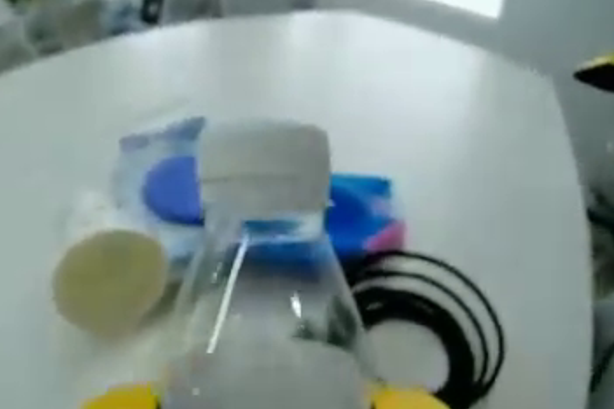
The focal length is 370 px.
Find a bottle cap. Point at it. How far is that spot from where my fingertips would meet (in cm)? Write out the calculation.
Where the fingertips would meet: at (251, 375), depth ≈ 12.4 cm
Bottle cap: at (263, 166), depth ≈ 7.8 cm
Ahead = object depth − fingertip depth = 7.8 − 12.4 = -4.6 cm
Right of the fingertips ≈ 0.4 cm
Down from the fingertips ≈ -6.4 cm
Straight-line distance = √(ahead² + right² + down²) = √((-4.6)² + 0.4² + (-6.4)²) = 7.9 cm
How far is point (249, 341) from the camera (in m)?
0.074
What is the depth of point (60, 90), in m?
0.581
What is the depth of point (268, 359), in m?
0.073
